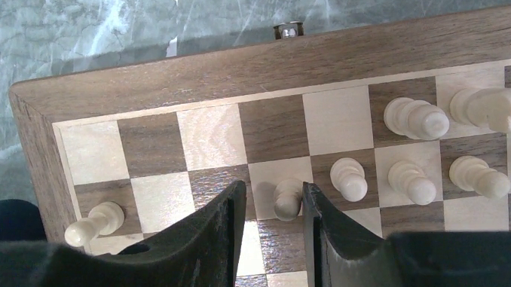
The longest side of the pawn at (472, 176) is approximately 1.1 inches.
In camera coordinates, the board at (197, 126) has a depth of 6.3 inches.
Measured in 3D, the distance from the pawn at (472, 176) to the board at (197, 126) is 5.0 inches.
